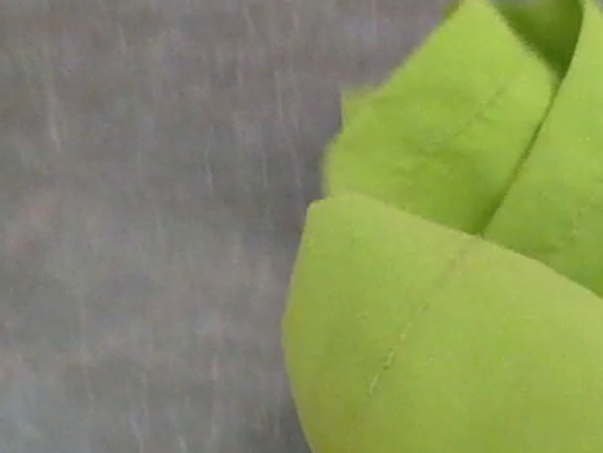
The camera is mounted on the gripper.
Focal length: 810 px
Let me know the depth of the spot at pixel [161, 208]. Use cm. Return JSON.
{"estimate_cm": 26.3}
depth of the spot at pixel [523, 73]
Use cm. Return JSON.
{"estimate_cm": 20.7}
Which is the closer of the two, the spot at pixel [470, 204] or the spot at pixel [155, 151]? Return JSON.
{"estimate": "spot at pixel [470, 204]"}
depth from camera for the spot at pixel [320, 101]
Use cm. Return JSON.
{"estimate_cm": 27.6}
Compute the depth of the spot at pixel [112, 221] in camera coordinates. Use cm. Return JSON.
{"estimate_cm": 26.1}
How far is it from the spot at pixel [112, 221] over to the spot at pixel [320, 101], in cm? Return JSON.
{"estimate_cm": 7.9}
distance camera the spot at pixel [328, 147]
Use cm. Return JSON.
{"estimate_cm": 27.2}
